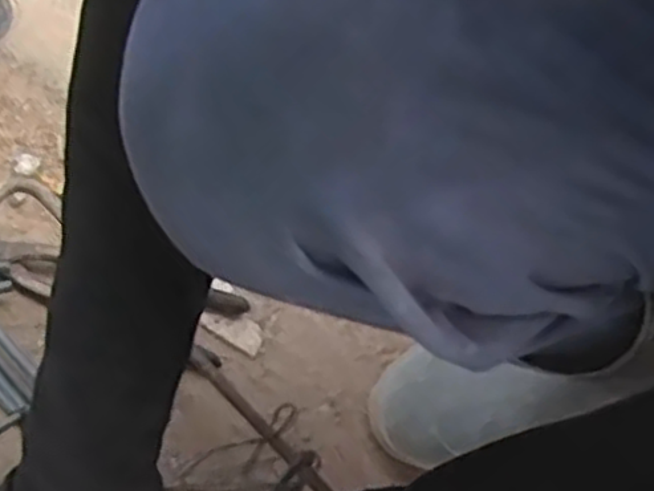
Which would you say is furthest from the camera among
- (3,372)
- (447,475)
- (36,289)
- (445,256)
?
(36,289)

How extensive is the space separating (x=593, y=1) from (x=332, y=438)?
39.1 centimetres

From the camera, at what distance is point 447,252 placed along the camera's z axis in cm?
23.0

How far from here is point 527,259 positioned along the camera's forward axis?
24.1cm

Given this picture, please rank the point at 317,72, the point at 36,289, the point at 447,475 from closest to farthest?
the point at 317,72 < the point at 447,475 < the point at 36,289

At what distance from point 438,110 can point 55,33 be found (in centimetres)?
65.4

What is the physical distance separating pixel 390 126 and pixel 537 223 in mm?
53

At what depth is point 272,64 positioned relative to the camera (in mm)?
202

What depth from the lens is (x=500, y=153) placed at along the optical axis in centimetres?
22.1

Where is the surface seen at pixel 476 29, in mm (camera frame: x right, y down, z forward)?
(34, -50, 215)

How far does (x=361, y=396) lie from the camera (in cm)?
59.4

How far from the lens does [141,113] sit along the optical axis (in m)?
0.24

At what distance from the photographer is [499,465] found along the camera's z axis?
33.4 centimetres

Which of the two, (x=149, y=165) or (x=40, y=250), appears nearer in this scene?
(x=149, y=165)

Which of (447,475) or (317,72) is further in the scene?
(447,475)

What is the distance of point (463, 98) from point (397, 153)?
0.065 ft

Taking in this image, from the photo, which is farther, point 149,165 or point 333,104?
point 149,165

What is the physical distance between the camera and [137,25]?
0.828 ft

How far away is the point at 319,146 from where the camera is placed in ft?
0.67

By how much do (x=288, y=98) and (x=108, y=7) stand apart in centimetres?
17.1

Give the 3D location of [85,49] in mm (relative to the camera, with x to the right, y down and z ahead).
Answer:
(-97, -80, 348)

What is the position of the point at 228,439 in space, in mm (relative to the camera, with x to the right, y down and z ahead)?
(-63, 126, 559)

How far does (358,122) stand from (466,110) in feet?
0.09
